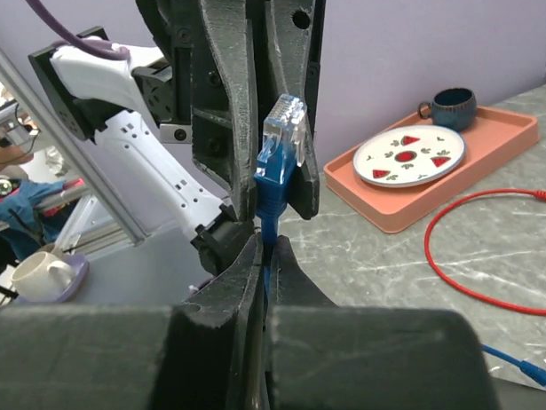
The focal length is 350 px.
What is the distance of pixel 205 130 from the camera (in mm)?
157

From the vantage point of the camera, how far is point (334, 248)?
0.589 m

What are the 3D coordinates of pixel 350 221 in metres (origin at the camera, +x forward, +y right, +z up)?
(0.625, 0.139, -0.029)

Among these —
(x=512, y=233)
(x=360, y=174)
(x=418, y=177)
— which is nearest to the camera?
(x=512, y=233)

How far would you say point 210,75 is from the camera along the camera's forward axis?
150 millimetres

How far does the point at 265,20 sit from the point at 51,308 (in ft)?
0.424

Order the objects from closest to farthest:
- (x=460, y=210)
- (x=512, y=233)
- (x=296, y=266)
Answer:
1. (x=296, y=266)
2. (x=512, y=233)
3. (x=460, y=210)

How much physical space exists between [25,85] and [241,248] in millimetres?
484

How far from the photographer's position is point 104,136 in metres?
0.464

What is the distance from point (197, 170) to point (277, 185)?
2.297 ft

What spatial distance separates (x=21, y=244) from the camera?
1263 millimetres

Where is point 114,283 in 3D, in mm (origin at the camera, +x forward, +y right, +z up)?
(731, -330, -163)

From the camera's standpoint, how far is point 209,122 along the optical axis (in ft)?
0.510

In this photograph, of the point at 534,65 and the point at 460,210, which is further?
the point at 534,65

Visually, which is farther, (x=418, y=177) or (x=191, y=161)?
(x=191, y=161)

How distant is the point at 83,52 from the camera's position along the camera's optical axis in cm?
37.7

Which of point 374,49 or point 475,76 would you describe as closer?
point 374,49

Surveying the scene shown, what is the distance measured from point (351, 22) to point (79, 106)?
1.665 ft

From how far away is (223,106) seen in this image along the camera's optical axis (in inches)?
6.06

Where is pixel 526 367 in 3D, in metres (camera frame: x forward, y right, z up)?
(0.351, 0.261, -0.168)

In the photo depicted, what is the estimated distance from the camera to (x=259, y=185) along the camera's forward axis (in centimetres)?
10.8

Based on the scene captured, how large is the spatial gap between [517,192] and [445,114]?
21.5cm

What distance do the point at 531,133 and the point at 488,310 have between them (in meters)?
0.365
